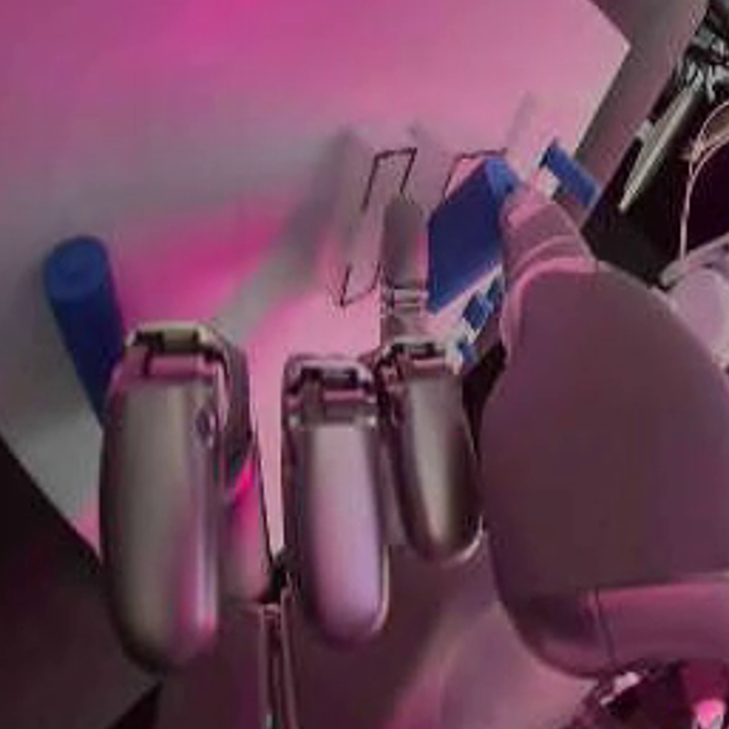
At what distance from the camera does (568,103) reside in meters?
0.203

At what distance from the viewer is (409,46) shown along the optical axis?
0.337 ft

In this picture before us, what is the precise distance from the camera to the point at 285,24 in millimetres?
76

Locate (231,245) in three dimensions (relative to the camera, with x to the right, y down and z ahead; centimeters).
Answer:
(-4.0, -2.7, 10.9)

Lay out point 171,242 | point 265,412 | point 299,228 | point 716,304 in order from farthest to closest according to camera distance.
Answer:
point 716,304
point 265,412
point 299,228
point 171,242

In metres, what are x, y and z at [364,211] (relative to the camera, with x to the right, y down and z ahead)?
(-0.001, -0.039, 0.121)

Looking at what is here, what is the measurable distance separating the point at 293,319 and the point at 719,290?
1.315 feet

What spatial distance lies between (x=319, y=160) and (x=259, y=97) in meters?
0.029

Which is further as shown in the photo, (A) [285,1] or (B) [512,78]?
(B) [512,78]

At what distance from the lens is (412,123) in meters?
0.127

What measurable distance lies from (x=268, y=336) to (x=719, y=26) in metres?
0.900

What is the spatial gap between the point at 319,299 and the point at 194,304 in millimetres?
57

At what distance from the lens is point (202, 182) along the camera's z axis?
0.090 m

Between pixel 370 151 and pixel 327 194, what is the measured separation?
21 millimetres

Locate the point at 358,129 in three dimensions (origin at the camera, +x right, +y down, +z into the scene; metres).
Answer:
(-0.004, -0.059, 0.113)

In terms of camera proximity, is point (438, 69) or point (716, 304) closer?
point (438, 69)

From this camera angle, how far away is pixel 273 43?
0.078 meters

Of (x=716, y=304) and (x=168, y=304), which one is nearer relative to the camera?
(x=168, y=304)

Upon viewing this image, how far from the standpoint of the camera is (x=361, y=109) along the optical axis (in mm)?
108

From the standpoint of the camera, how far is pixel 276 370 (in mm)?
166

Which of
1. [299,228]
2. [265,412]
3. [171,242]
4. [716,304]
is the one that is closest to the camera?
[171,242]

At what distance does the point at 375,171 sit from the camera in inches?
4.38
